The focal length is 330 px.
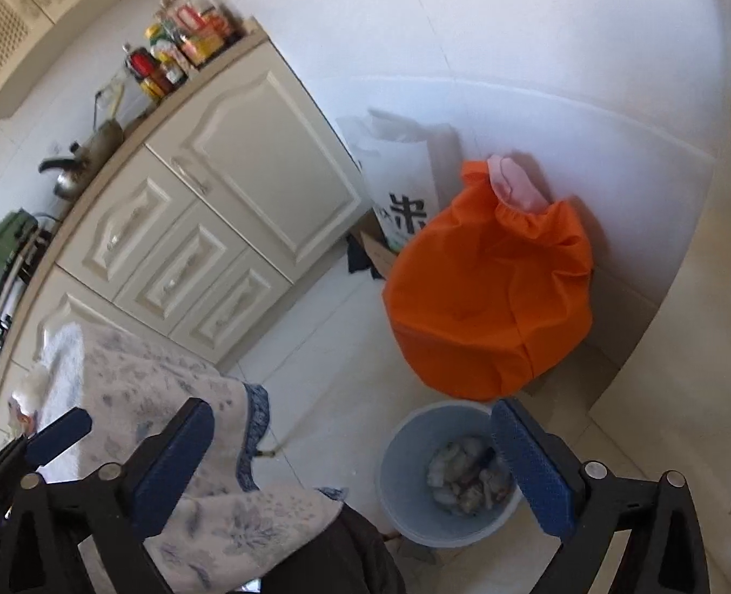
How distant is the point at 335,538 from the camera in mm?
296

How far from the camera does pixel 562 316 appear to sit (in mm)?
387

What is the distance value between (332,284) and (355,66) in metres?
0.729

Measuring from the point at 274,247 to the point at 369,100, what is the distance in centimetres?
53.8

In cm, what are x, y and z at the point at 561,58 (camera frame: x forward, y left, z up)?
(23.8, -20.9, 25.1)

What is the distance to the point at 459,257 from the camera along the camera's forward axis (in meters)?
0.473

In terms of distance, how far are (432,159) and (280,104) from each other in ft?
1.647

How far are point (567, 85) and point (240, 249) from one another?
0.885m

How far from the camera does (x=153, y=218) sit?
0.714 m

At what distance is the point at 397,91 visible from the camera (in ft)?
1.711

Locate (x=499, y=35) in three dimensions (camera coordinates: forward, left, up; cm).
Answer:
(27.2, -15.8, 29.9)

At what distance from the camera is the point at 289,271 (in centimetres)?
106.5

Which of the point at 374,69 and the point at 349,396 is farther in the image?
the point at 349,396

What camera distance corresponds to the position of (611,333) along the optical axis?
1.742 ft

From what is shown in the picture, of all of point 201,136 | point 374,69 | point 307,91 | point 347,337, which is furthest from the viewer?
point 347,337

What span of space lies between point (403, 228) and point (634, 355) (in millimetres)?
488

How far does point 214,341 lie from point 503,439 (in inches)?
42.65

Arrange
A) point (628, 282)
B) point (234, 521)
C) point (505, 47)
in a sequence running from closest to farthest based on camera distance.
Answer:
point (234, 521) → point (505, 47) → point (628, 282)

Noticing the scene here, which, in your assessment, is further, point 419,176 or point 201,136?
point 201,136

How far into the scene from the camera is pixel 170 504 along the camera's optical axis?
2.58 inches

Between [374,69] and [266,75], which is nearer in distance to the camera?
[374,69]

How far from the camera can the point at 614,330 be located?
517 millimetres

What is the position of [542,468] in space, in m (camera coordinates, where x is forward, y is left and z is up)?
(0.069, -0.046, -0.044)
